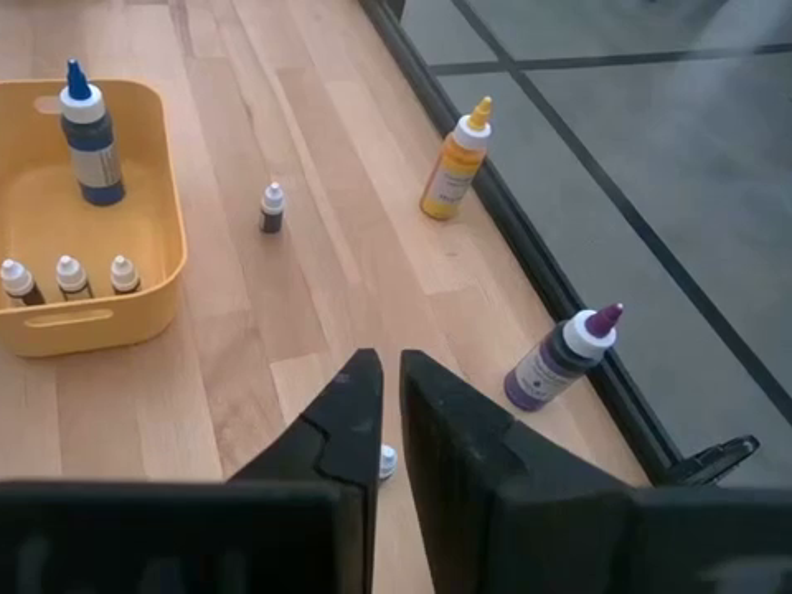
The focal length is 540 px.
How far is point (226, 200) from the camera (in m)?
0.466
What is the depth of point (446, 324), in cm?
42.9
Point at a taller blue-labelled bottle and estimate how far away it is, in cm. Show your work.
Position in the image: (88, 134)
Edges: (69, 62), (109, 205)
Size in the image = √((109 - 69)² + (205 - 62)²) = 148 px
Real size ≈ 11.2 cm
Distance from the camera = focal length × real size / size in the image = 540 × 11.2 / 148 = 40.9 cm
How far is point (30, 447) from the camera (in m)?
0.325
